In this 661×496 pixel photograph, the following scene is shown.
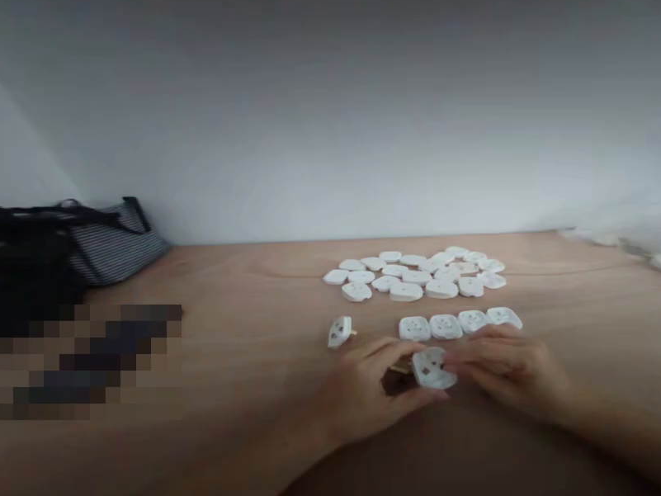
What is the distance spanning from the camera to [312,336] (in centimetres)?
37.7

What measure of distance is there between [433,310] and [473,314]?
55 mm

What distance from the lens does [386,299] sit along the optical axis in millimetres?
412

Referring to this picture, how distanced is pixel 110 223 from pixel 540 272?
31.88 inches

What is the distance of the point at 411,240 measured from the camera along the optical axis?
0.610 meters

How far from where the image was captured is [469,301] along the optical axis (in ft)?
1.210

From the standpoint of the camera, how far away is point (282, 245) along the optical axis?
0.699 meters

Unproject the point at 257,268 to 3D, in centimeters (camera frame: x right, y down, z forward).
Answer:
(-13.5, 5.4, 59.6)

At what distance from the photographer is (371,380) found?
23.0 centimetres

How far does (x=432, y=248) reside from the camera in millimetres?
544

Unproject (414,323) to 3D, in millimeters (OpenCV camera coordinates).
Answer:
(111, 134, 347)

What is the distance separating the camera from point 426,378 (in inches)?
9.67

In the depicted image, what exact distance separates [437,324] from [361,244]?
0.335 meters

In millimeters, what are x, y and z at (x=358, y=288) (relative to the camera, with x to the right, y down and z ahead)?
(47, 87, 444)

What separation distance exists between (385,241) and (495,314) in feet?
1.112

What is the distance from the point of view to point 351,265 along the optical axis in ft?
1.737
